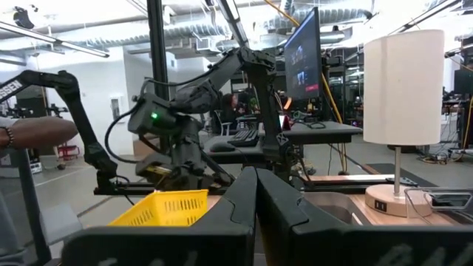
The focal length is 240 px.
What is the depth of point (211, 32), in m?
4.498
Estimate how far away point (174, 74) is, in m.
5.134
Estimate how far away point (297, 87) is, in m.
1.332
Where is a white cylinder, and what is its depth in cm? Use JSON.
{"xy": [403, 55], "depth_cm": 50.2}
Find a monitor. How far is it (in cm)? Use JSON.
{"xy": [303, 59], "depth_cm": 118.6}
